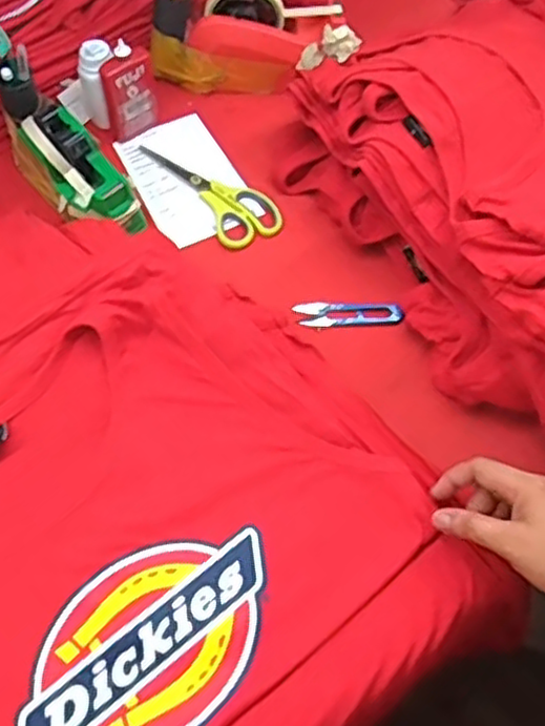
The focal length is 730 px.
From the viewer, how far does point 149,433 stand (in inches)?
25.40

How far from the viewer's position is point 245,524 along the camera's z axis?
62.7cm

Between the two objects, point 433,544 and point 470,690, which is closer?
point 433,544

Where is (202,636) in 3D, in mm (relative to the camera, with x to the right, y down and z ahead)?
(-55, 212, 589)

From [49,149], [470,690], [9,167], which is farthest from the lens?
[470,690]

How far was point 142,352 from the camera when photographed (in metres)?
0.66

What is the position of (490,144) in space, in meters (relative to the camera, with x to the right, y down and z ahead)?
(0.199, -0.199, 0.660)

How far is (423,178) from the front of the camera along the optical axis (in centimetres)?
67.2

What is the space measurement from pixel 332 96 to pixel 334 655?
499mm

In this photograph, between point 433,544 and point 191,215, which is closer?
point 433,544

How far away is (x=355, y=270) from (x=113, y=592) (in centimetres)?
38.0

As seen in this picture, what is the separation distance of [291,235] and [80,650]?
0.43 meters

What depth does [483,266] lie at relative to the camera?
0.61 m

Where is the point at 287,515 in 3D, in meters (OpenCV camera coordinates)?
(0.012, 0.127, 0.629)

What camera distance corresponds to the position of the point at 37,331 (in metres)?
0.65

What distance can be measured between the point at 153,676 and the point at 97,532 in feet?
0.39

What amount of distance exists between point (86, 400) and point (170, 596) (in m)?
0.18

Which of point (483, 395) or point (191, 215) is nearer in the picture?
point (483, 395)

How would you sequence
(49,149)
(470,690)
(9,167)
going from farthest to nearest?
1. (470,690)
2. (9,167)
3. (49,149)

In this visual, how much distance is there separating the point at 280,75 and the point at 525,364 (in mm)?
432

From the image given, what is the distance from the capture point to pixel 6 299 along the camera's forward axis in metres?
0.65

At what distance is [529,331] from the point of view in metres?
0.60

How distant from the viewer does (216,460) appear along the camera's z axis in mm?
643
